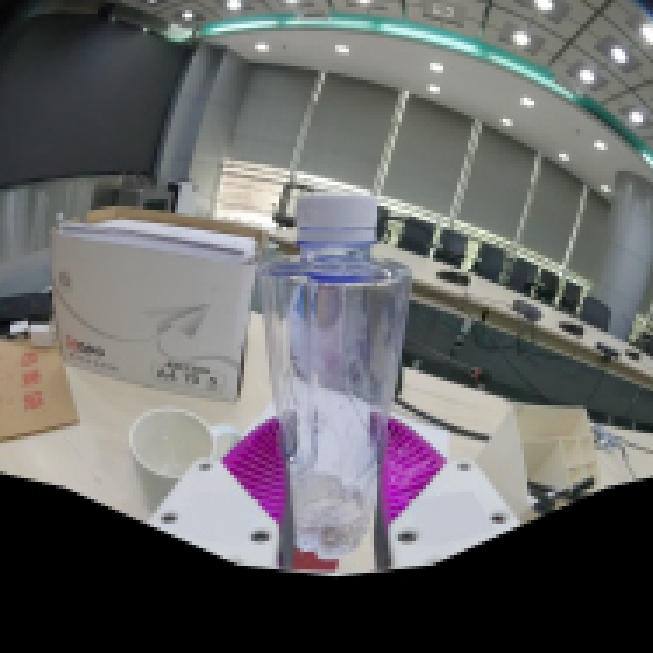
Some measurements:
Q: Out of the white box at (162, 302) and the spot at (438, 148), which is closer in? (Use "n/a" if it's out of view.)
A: The white box at (162, 302) is nearer the lens.
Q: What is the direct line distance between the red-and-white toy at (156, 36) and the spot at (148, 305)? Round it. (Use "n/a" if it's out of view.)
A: n/a
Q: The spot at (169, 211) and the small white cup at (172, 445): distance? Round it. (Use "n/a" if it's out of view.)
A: Close to 405 cm.
